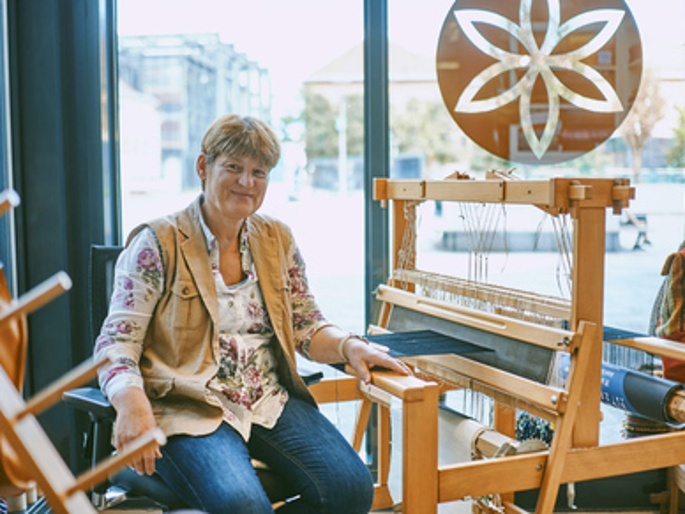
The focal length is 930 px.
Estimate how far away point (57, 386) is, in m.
1.051
